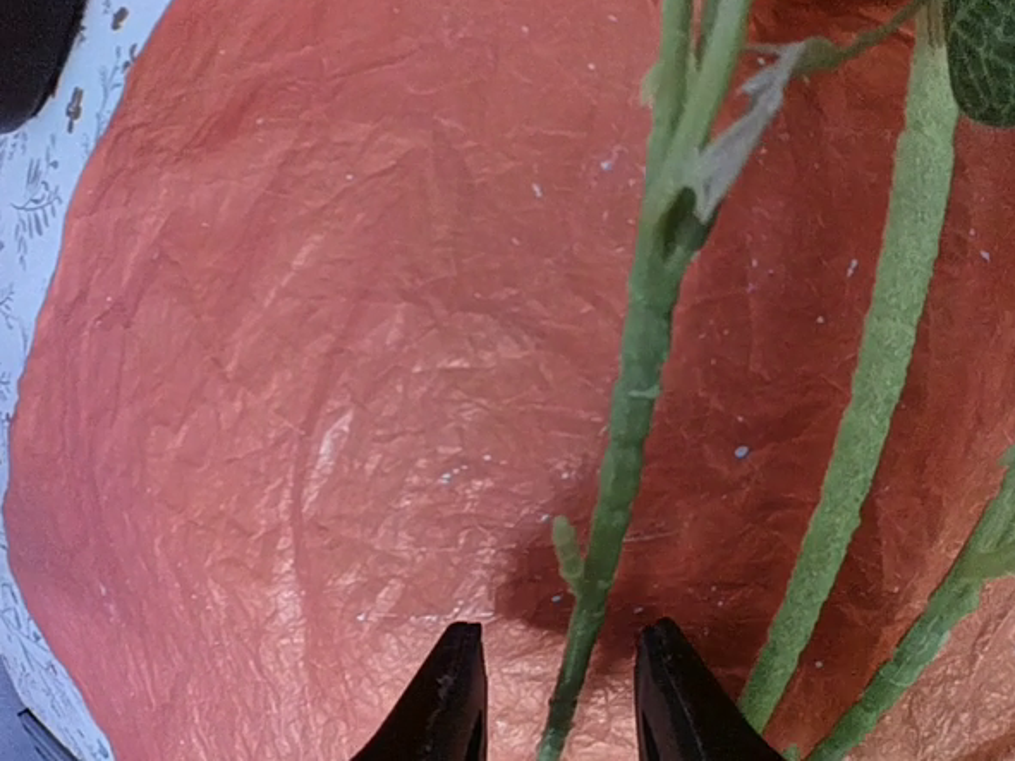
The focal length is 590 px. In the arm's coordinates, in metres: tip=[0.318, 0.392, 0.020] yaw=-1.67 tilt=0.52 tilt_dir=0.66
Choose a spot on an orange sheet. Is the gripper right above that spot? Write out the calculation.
Orange sheet: at (318, 378)
Where the gripper would land: (568, 631)
Error right in the image ≈ -0.054 m
Error up in the image ≈ 0.045 m
Image right, in the arm's axes = (cos(yaw), sin(yaw)) = (cos(-1.67), sin(-1.67)) = (-0.099, -0.995)
Image up, in the arm's axes = (-sin(yaw), cos(yaw)) = (0.995, -0.099)
Move = error right · image right + error up · image up = -0.054 · (-0.099, -0.995) + 0.045 · (0.995, -0.099) = (0.050, 0.049) m
Goal = tip + move = (0.318, 0.392) + (0.050, 0.049) = (0.368, 0.441) m
Length of the move = √(0.050² + 0.049²) = 0.070 m
Lined up (within 0.02 m)? 0.070 ≥ 0.02, so no
